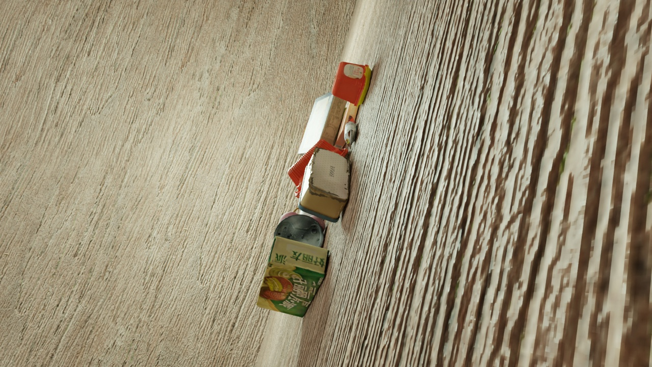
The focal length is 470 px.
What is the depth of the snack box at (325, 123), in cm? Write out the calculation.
Edges: (326, 93), (307, 151)
Physical size ≈ 17.2 cm
Size in the image = √((326 − 307)² + (151 − 93)²) = 61 px
Distance = focal length × physical size / size in the image = 470 × 17.2 / 61 = 132.5 cm
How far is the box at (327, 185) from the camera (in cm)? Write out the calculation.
Edges: (337, 153), (316, 216)
Physical size ≈ 13.3 cm
Size in the image = √((337 − 316)² + (216 − 153)²) = 66 px
Distance = focal length × physical size / size in the image = 470 × 13.3 / 66 = 94.7 cm
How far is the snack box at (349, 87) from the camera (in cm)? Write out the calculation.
Edges: (366, 65), (355, 105)
Physical size ≈ 10.0 cm
Size in the image = √((366 − 355)² + (105 − 65)²) = 41 px
Distance = focal length × physical size / size in the image = 470 × 10.0 / 41 = 114.6 cm
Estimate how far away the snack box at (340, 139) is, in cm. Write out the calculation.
Edges: (352, 103), (340, 148)
Physical size ≈ 12.1 cm
Size in the image = √((352 − 340)² + (148 − 103)²) = 47 px
Distance = focal length × physical size / size in the image = 470 × 12.1 / 47 = 121.0 cm
